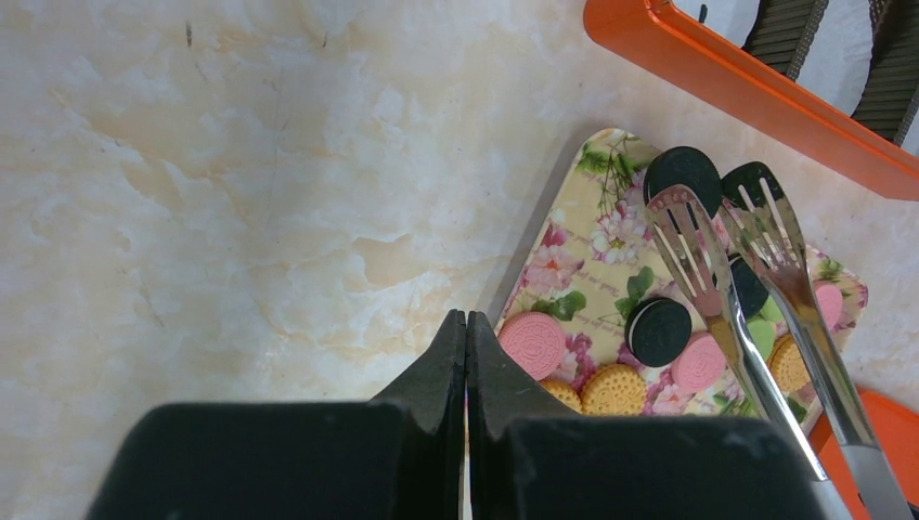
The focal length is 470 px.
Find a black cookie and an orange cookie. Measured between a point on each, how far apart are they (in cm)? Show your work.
Black cookie: at (659, 325), depth ≈ 30.0 cm
Orange cookie: at (613, 394), depth ≈ 30.5 cm
Difference in the image plane ≈ 5.4 cm
Depth difference = 30.5 - 30.0 = 0.5 cm
Total distance = √(difference in the image plane² + depth difference²) = √(5.4² + 0.5²) = 5.4 cm
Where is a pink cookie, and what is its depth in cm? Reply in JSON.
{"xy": [531, 336], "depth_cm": 28.1}
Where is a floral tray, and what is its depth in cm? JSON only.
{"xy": [595, 270], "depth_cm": 29.1}
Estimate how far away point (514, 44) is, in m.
0.245
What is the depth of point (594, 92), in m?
0.266
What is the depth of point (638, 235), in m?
0.296
